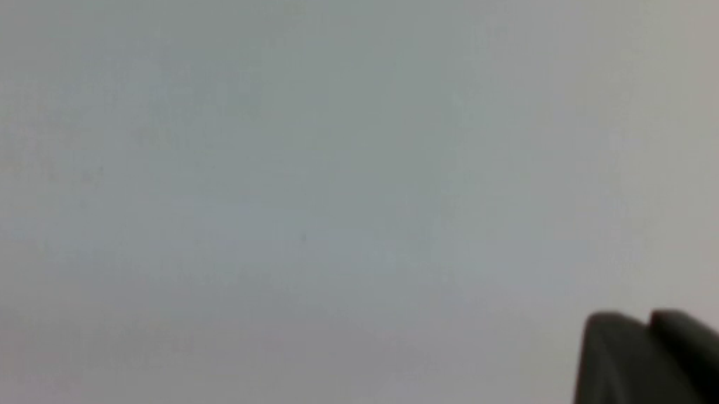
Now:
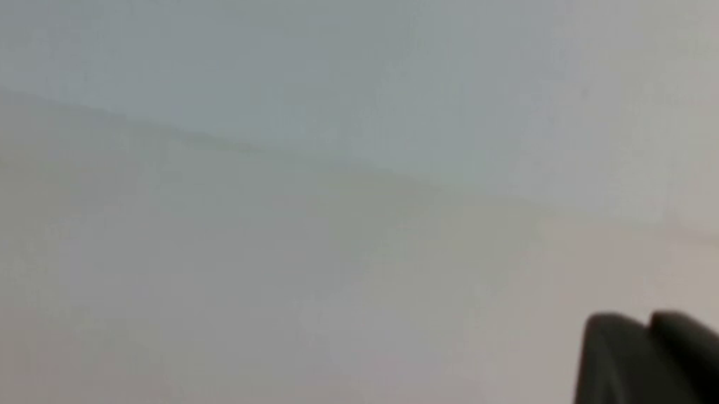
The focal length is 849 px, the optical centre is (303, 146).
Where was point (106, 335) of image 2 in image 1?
[138, 134]
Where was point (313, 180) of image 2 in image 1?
out of view
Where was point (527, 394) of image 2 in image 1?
[660, 154]
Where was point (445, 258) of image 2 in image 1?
[534, 28]
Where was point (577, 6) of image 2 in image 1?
out of view
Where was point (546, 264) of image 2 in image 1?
[656, 23]
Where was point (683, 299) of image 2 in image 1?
out of view
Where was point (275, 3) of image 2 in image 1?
out of view
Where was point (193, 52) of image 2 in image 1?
out of view
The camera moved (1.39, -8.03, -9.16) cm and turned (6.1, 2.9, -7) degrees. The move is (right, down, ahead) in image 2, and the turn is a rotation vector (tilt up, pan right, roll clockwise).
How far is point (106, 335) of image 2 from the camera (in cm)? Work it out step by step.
In image 1: (138, 134)
Lens distortion: small
Corrected for the turn = (138, 134) rotated by (-6.1, -2.9, 7) degrees = (90, 202)
Disparity in y = 202 - 335 = -133 px
Pixels from centre = 202 - 146 = 56 px
Depth = (focal length * move down - pixels from centre * move ahead) / disparity = (849 * (-8.03) - 56 * (-9.16)) / (-133) = (-6817.47 - (-512.96)) / (-133) = -6304.51 / (-133) = 47.4 cm
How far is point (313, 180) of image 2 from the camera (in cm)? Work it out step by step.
In image 1: out of view, so can't triangulate
Estimated depth: about 65.4 cm
